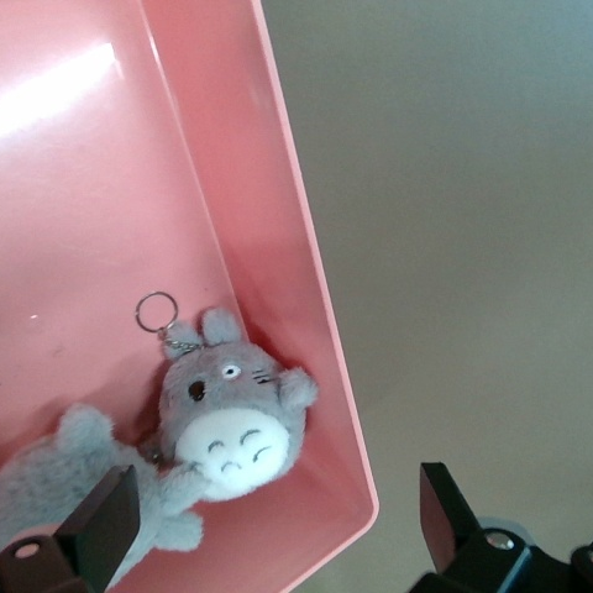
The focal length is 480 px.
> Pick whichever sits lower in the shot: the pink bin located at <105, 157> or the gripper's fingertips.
The gripper's fingertips
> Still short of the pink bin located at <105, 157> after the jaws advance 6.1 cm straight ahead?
Yep
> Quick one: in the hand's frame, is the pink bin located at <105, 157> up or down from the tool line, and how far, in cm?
Up 12.2 cm
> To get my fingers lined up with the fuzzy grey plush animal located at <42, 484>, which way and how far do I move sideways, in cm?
Left 10.9 cm
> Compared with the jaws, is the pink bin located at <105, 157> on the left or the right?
Left
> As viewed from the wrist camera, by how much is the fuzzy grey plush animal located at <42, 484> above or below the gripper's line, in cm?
Down 3.0 cm
